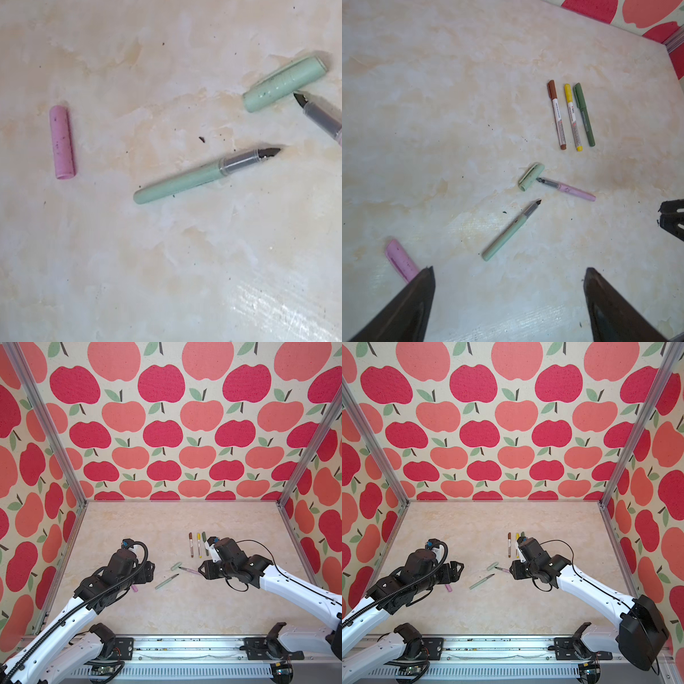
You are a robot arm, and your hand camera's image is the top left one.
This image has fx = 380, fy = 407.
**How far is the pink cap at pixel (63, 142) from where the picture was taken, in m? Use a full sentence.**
The distance between the lens and the pink cap at pixel (63, 142) is 0.364m.

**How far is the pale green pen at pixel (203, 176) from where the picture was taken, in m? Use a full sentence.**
The distance between the lens and the pale green pen at pixel (203, 176) is 0.265m.

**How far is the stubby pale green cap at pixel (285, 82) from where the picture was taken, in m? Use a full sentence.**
The distance between the lens and the stubby pale green cap at pixel (285, 82) is 0.227m.

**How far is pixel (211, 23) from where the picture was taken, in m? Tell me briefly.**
The distance between the lens and pixel (211, 23) is 0.279m.

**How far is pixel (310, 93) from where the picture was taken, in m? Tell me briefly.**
The distance between the lens and pixel (310, 93) is 0.225m.

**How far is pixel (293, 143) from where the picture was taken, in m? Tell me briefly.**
The distance between the lens and pixel (293, 143) is 0.230m.

